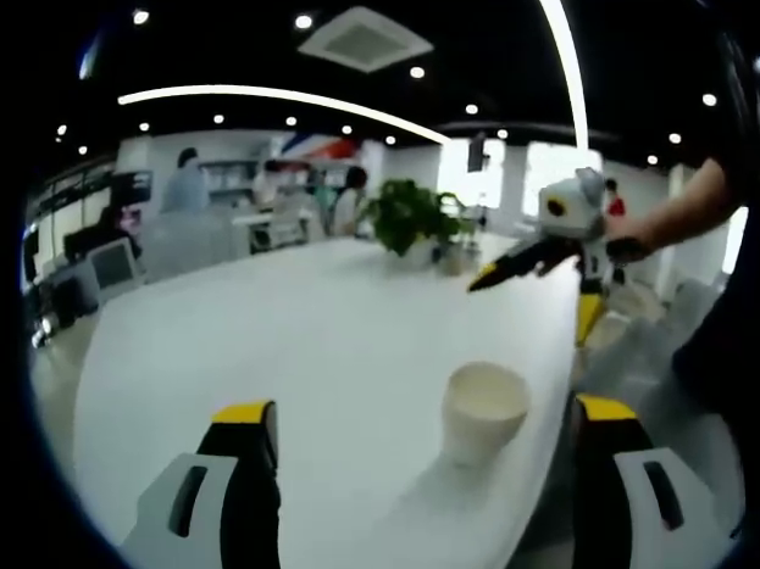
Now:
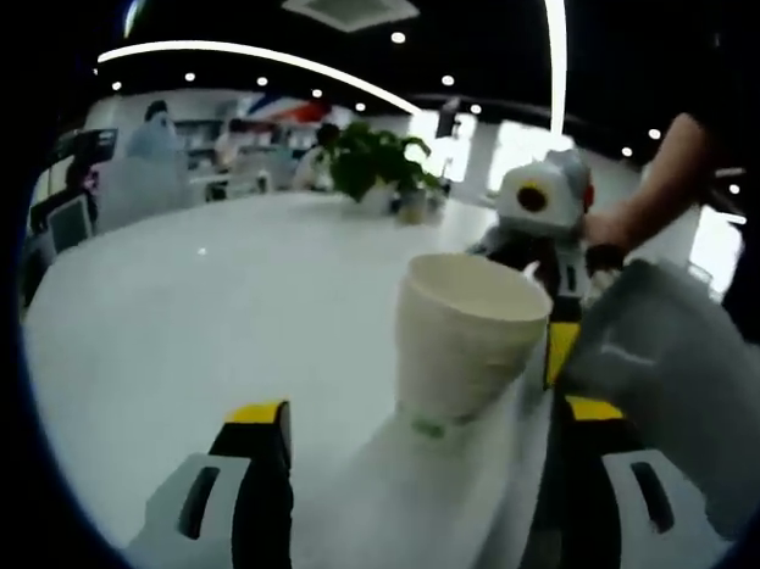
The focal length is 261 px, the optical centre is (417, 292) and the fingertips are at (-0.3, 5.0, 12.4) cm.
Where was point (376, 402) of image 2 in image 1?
[417, 454]
